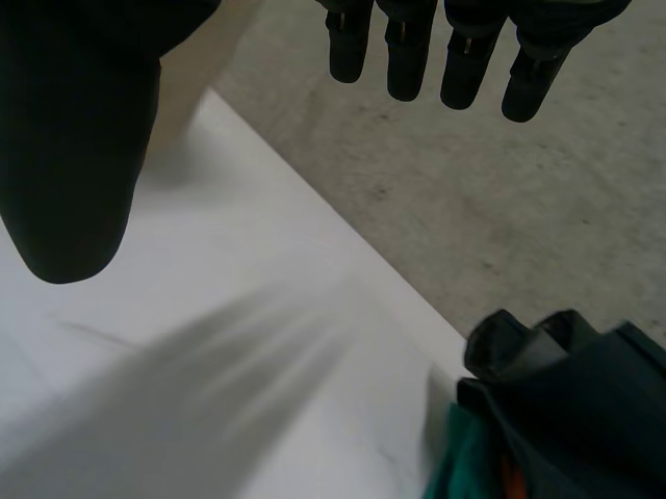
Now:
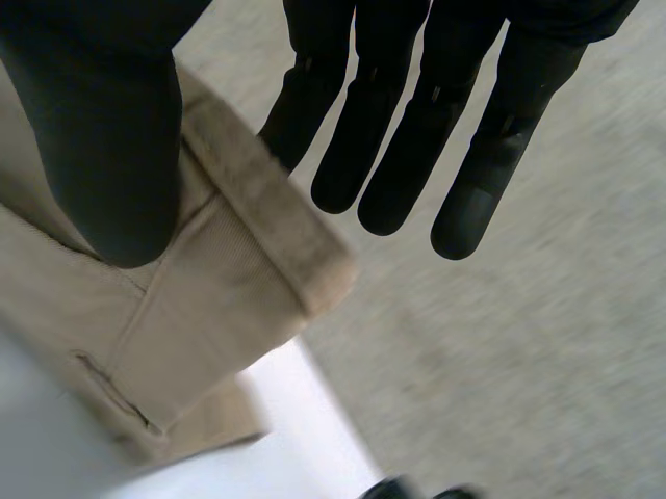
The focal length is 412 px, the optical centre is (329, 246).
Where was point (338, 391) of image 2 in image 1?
[422, 285]
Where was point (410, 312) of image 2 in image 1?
[472, 196]
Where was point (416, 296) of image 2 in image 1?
[475, 180]
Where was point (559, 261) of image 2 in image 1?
[611, 106]
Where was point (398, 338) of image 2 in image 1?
[466, 223]
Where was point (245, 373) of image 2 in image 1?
[340, 273]
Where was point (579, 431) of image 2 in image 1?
[662, 265]
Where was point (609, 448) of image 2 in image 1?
out of view
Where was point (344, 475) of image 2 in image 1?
[446, 347]
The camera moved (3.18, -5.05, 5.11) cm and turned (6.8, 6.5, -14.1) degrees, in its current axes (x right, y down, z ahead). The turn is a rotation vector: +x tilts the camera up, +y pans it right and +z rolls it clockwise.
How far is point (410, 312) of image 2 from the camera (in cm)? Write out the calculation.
In image 1: (472, 196)
Lens distortion: small
Without the rotation = (472, 196) rotated by (-6.8, -6.5, 14.1) degrees = (423, 275)
Parallax in y = 275 − 312 = -37 px
Pixels from centre = 275 − 246 = 29 px
Depth = (focal length × move down − pixels from centre × move ahead) / parallax = (412 × (-5.05) − 29 × 5.11) / (-37) = (-2080.6 − 148.19) / (-37) = -2228.79 / (-37) = 60.2 cm
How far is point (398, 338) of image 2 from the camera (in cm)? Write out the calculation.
In image 1: (466, 223)
Lens distortion: small
Without the rotation = (466, 223) rotated by (-6.8, -6.5, 14.1) degrees = (412, 299)
Parallax in y = 299 − 338 = -39 px
Pixels from centre = 299 − 246 = 53 px
Depth = (focal length × move down − pixels from centre × move ahead) / parallax = (412 × (-5.05) − 53 × 5.11) / (-39) = (-2080.6 − 270.83) / (-39) = -2351.43 / (-39) = 60.3 cm
